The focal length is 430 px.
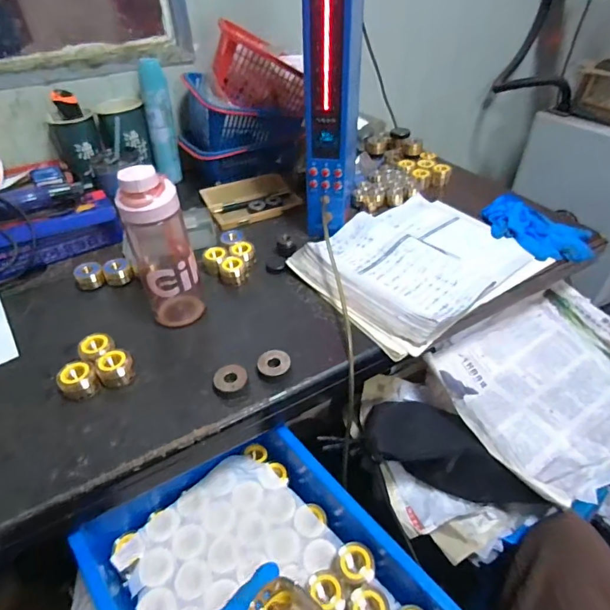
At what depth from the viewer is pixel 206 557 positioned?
19.46 inches

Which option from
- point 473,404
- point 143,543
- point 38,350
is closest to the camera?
point 143,543

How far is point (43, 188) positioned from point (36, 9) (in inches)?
84.21

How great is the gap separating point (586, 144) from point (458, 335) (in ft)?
2.79

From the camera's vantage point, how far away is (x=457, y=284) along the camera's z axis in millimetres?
617

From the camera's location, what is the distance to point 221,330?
593 millimetres

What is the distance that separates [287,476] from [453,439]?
0.758 ft

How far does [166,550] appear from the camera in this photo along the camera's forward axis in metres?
0.50

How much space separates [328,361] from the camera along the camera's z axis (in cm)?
54.4

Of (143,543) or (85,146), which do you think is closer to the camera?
(143,543)

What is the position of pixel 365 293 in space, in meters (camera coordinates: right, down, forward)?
(0.088, -0.017, 0.623)

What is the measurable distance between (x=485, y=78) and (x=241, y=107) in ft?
2.69

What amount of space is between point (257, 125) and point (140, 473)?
67.9 centimetres

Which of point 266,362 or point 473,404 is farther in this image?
point 473,404

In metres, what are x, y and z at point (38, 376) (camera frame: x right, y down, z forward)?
(-0.335, 0.090, 0.540)

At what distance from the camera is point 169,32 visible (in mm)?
831

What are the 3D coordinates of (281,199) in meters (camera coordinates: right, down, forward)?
(-0.045, -0.202, 0.823)

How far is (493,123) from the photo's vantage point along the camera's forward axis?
134.7cm

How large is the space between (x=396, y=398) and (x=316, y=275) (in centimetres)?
23.6

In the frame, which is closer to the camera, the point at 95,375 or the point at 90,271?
the point at 95,375

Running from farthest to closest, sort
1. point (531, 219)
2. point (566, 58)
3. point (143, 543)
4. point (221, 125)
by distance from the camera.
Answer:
point (566, 58) > point (221, 125) > point (531, 219) > point (143, 543)

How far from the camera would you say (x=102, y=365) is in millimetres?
515

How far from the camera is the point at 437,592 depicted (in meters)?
0.41
